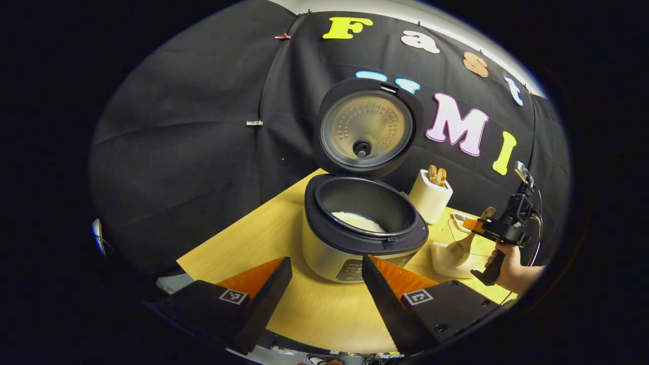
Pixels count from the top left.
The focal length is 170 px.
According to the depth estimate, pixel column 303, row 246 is 28 centimetres from the camera.
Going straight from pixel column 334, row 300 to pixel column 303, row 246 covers 14 centimetres.
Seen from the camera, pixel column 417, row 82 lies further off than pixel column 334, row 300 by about 32 centimetres.
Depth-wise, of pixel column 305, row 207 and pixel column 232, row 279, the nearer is pixel column 232, row 279.
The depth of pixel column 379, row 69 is 59 centimetres.
